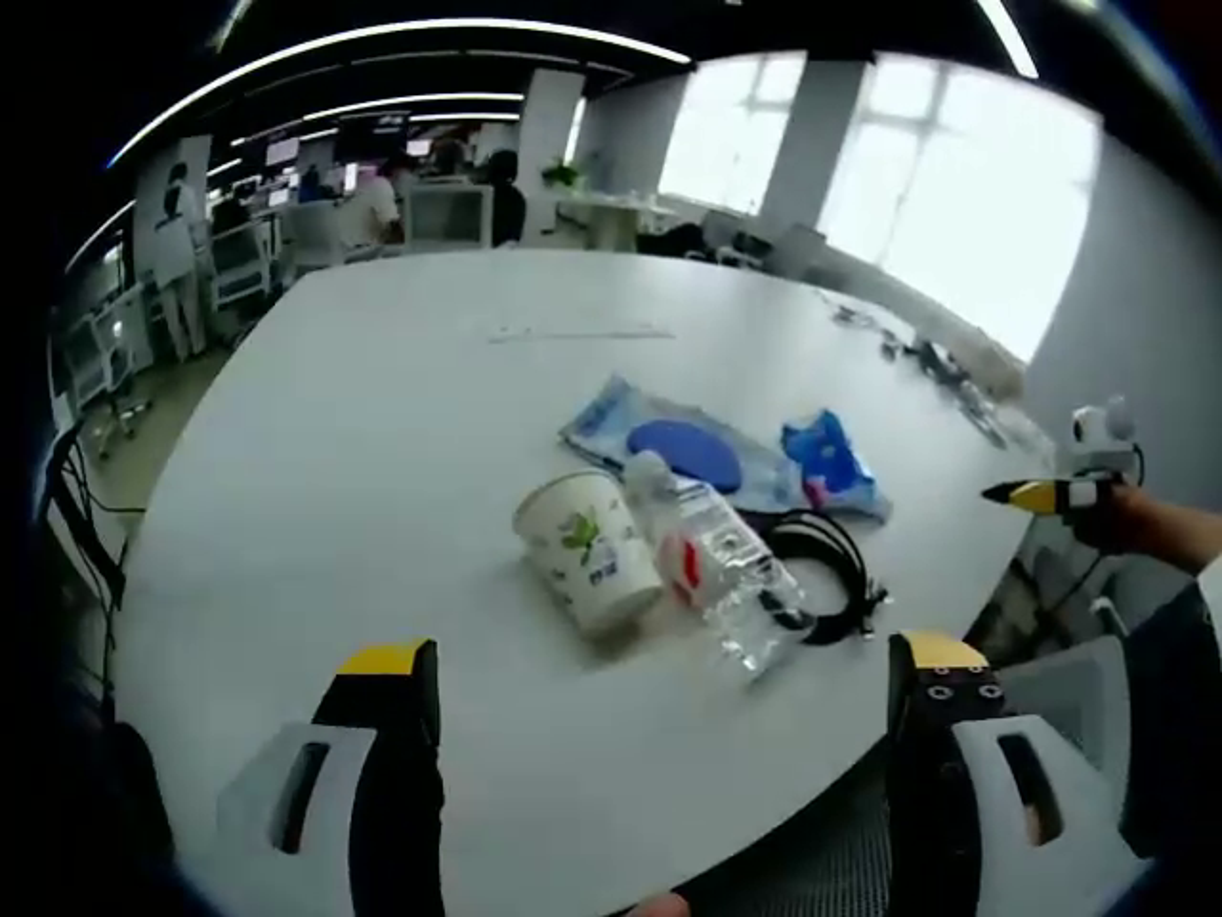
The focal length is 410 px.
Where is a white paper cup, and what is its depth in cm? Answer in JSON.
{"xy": [575, 524], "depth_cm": 22.0}
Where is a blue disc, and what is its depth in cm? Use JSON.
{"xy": [694, 453], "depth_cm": 37.3}
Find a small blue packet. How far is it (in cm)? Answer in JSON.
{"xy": [837, 482], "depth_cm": 37.9}
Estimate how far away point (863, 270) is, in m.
2.15
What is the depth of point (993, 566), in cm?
36.4
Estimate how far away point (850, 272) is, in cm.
224.2
